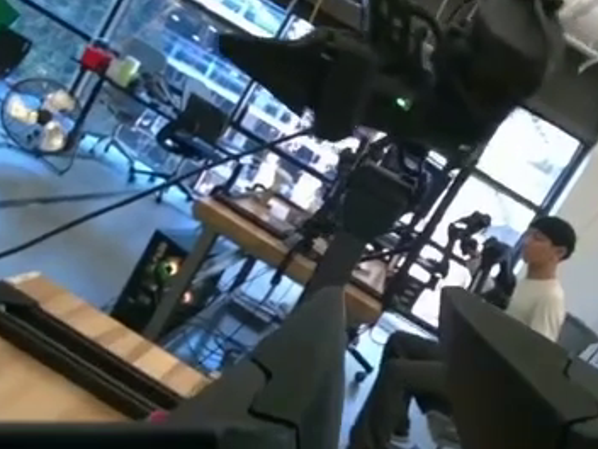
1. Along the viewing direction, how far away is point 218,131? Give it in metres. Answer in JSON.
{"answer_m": 4.65}
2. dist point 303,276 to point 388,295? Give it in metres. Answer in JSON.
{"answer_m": 0.46}
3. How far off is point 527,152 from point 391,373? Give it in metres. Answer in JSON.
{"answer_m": 3.04}
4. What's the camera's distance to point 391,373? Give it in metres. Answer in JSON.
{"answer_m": 2.32}
